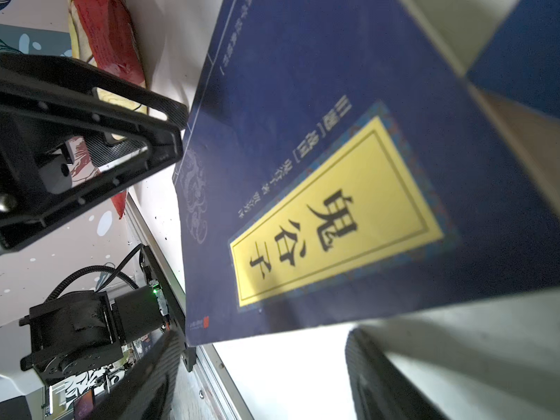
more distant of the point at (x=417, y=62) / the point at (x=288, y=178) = The point at (x=288, y=178).
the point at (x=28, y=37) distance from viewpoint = 34.3 cm.
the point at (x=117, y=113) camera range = 8.9 cm.
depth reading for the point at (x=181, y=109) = 16.4 cm.
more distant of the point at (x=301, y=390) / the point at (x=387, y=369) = The point at (x=301, y=390).
